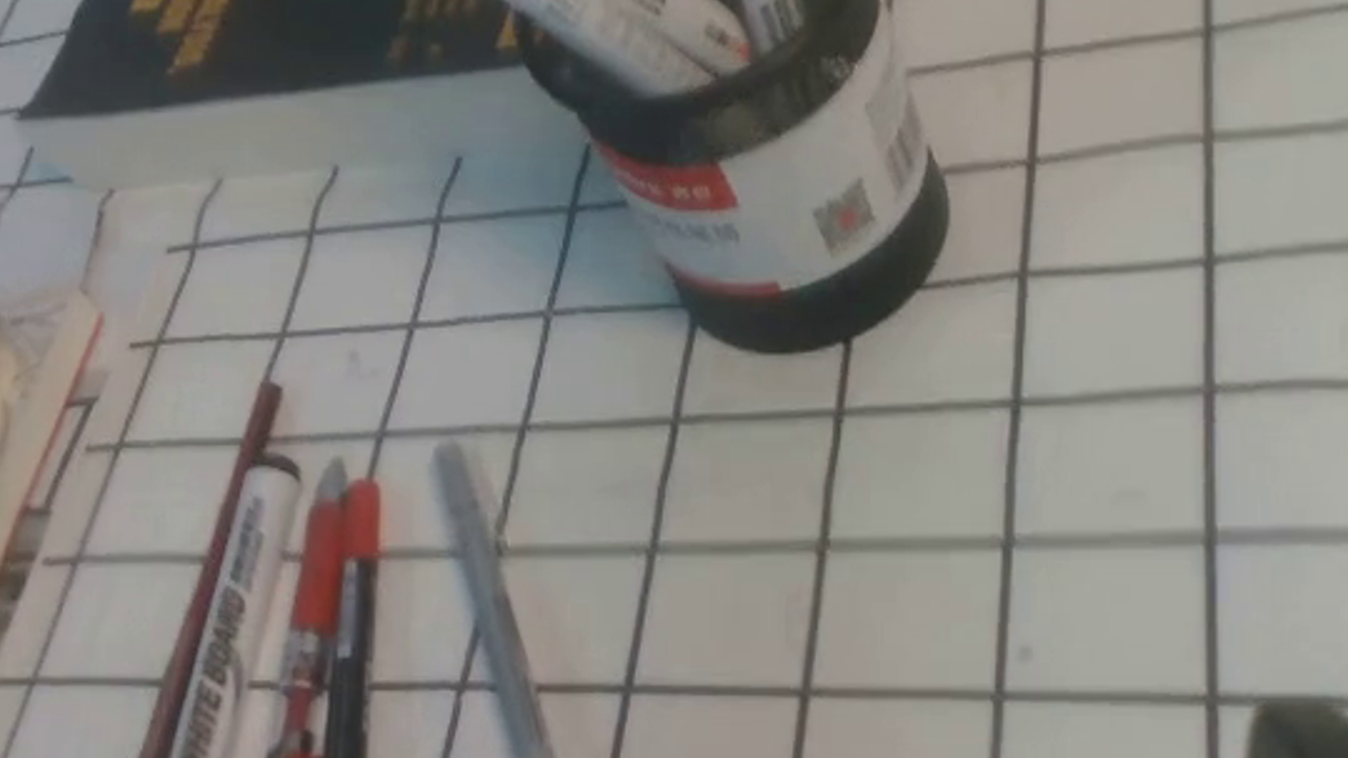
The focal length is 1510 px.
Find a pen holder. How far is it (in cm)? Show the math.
Location: (781, 183)
Edges: (633, 212), (903, 81)
Size in the image = √((903 − 633)² + (212 − 81)²) = 300 px
Real size ≈ 7.6 cm
Depth = focal length × real size / size in the image = 1510 × 7.6 / 300 = 38.3 cm
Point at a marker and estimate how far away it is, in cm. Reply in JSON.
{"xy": [231, 639], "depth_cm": 42.0}
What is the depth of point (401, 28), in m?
0.494
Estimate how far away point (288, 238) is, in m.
0.513
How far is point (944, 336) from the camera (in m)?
0.410
